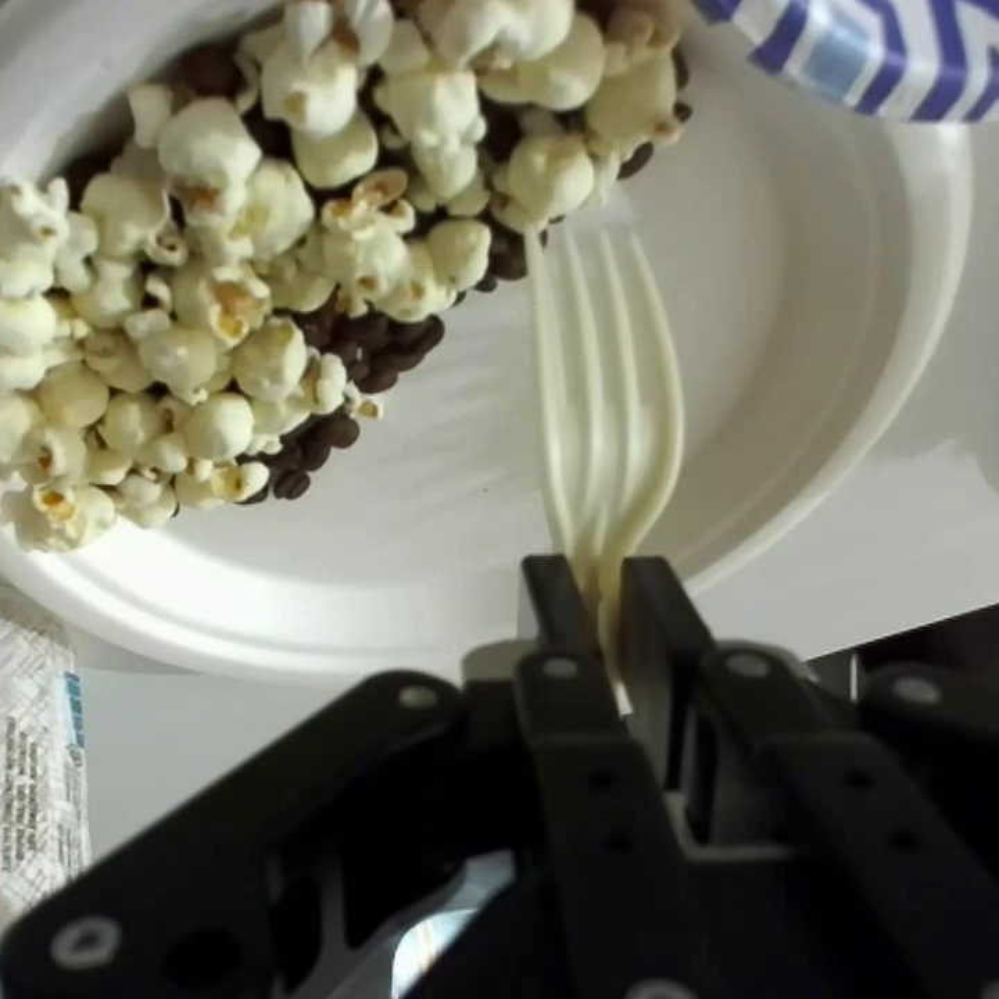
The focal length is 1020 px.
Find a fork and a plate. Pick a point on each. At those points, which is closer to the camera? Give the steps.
Fork: pixel (605, 344), depth ~ 17.5 cm
Plate: pixel (802, 206), depth ~ 20.6 cm
Depths: 17.5 < 20.6
Answer: fork
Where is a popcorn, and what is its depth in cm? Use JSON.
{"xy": [0, 418], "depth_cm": 19.0}
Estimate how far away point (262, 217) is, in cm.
17.2
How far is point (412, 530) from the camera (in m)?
0.28
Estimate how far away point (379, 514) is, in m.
0.27
